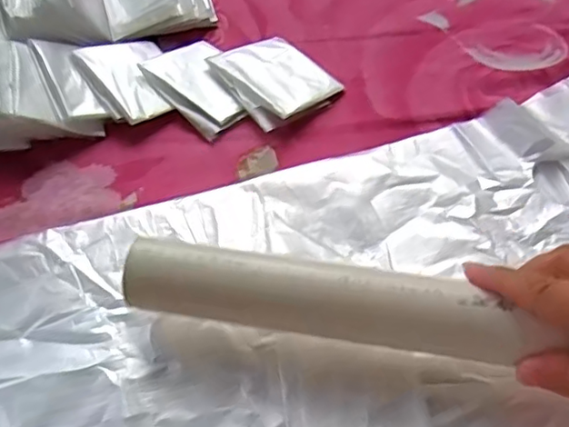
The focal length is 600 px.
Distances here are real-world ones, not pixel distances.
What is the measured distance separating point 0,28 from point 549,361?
16.97 inches

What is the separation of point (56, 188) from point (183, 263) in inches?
6.08

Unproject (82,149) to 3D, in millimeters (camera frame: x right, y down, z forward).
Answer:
(-145, -46, 429)

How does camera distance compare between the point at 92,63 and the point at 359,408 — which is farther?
the point at 92,63

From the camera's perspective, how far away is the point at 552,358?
27.2 centimetres

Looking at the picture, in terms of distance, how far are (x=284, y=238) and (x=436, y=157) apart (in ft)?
0.41

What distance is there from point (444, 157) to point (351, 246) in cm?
9.8

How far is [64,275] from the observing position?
1.167ft

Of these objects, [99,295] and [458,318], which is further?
[99,295]

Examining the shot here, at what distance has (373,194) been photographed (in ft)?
1.27

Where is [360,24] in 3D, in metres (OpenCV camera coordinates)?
(0.064, -0.158, 0.501)

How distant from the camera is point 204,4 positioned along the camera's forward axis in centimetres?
50.4

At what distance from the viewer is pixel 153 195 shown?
40.3cm

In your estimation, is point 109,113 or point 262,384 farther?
point 109,113

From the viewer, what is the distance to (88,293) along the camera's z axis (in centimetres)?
35.0

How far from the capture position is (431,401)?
30.9 centimetres

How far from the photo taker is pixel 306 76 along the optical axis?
0.45 m

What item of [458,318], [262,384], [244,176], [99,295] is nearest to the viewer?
[458,318]

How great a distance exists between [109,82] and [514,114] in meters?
0.29

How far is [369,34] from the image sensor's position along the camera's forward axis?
0.50 metres

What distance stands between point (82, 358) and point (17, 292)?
0.194 ft

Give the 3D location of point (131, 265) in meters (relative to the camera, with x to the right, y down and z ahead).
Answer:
(-0.078, 0.027, 0.306)

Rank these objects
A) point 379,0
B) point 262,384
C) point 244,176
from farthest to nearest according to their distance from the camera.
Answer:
point 379,0 → point 244,176 → point 262,384
